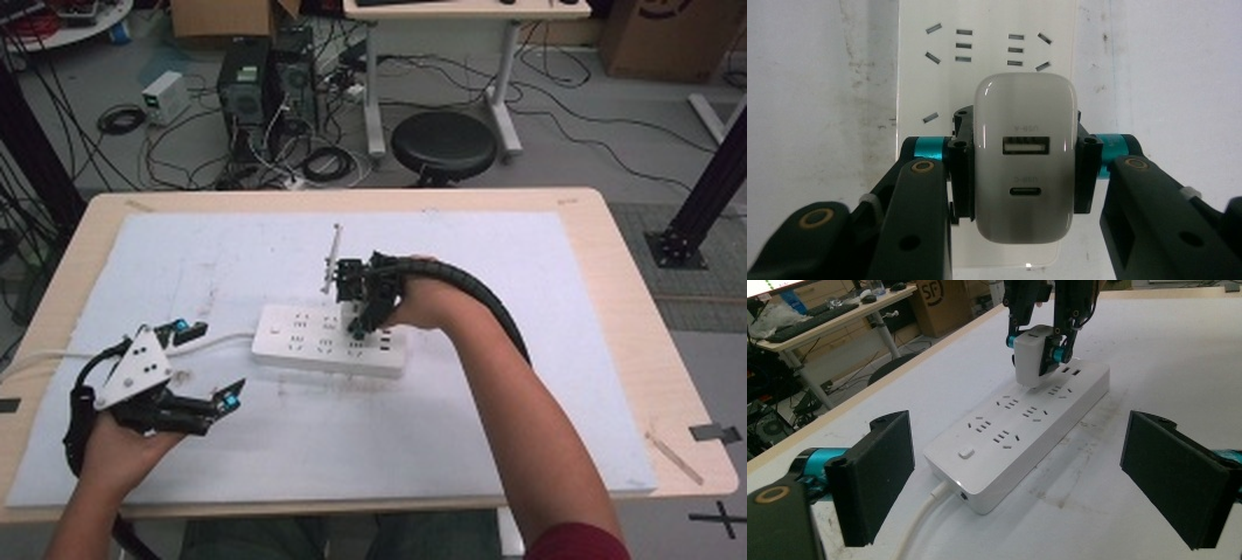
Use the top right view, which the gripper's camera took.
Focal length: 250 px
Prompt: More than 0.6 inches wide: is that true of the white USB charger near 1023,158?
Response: Yes

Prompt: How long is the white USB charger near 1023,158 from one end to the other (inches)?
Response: 2.2

